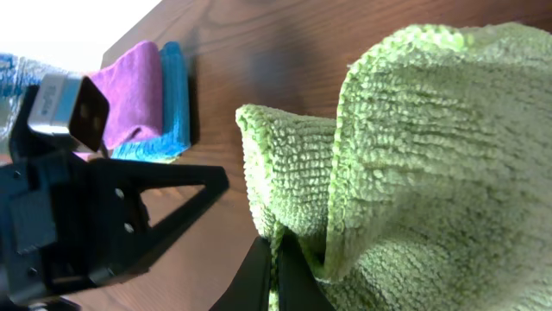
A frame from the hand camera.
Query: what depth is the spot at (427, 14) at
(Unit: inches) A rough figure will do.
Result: 7 inches
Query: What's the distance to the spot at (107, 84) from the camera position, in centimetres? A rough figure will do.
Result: 38 centimetres
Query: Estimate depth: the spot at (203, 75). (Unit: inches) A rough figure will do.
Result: 15 inches
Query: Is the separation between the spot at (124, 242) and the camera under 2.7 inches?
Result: no
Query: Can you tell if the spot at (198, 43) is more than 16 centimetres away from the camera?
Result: yes
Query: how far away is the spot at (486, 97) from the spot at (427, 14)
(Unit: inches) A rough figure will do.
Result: 5 inches
